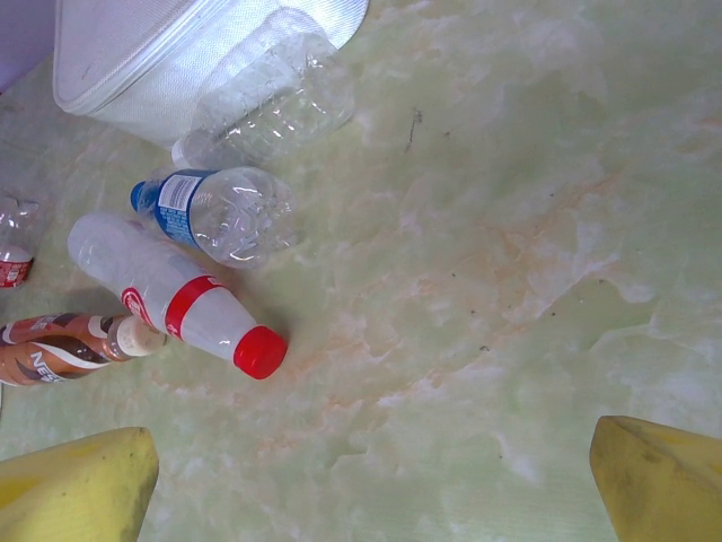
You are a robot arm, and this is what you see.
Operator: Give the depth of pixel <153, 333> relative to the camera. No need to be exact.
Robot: Approximately 33 cm
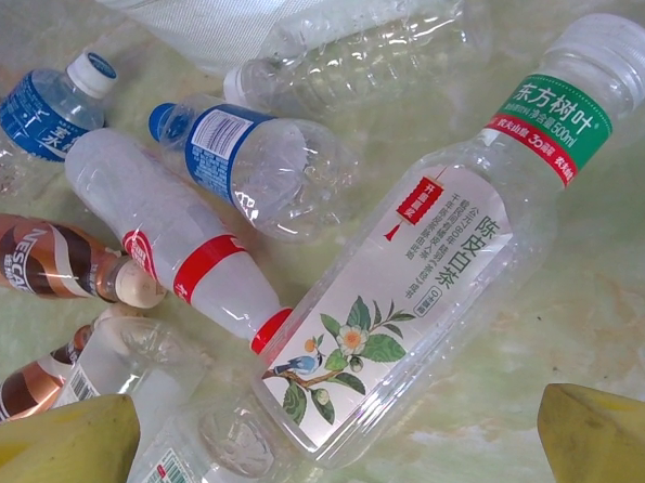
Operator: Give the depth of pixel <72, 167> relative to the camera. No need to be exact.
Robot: Approximately 28 cm
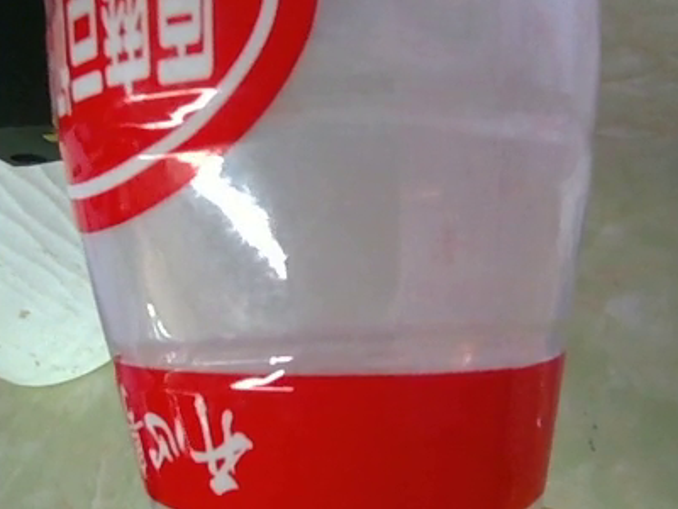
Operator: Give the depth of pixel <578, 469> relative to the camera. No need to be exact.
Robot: Approximately 28 cm
